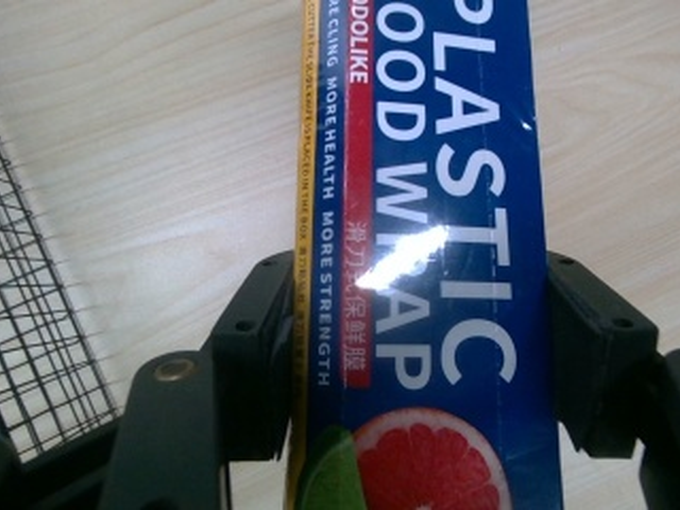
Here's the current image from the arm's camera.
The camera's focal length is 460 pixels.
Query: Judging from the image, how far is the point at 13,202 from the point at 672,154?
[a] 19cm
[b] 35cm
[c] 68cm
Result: b
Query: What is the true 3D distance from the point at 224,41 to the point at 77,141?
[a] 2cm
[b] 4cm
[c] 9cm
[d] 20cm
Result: c
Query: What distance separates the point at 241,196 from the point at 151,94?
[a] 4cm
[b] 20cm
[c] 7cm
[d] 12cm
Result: c
